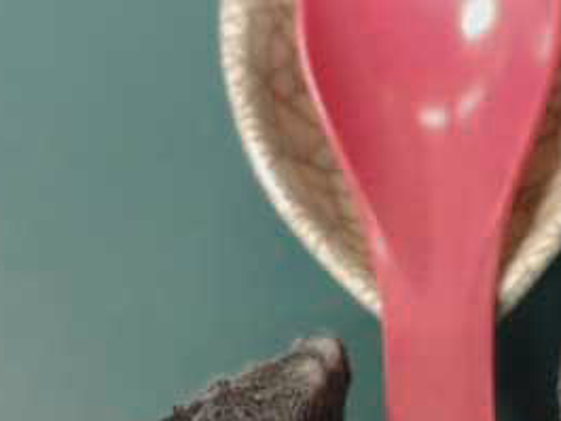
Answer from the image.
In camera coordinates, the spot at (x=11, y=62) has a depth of 240 millimetres.
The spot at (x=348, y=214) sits 191 millimetres from the camera.
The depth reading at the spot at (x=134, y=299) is 211 millimetres.
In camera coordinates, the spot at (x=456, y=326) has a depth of 174 millimetres.
